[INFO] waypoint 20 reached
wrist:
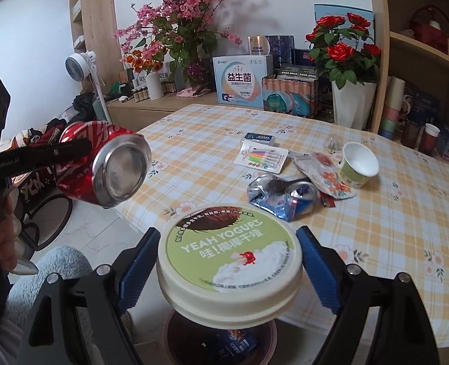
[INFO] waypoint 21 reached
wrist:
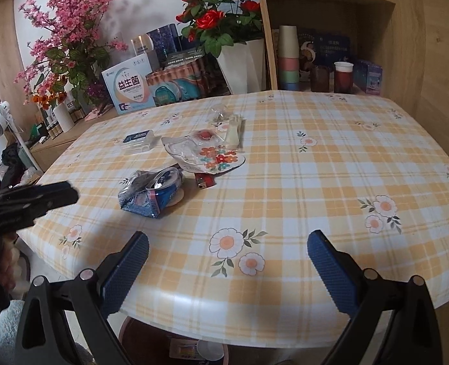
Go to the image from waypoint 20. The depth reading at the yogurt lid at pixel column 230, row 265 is 90 mm.
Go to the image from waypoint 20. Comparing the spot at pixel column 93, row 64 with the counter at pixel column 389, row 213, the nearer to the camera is the counter at pixel column 389, row 213.
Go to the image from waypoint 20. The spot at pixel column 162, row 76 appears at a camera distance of 1258 mm.
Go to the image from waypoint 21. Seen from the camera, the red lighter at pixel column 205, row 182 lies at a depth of 289 mm.
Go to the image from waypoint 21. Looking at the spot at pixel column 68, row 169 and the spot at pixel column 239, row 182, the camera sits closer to the spot at pixel column 239, row 182.
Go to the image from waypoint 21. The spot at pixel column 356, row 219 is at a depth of 197 mm.
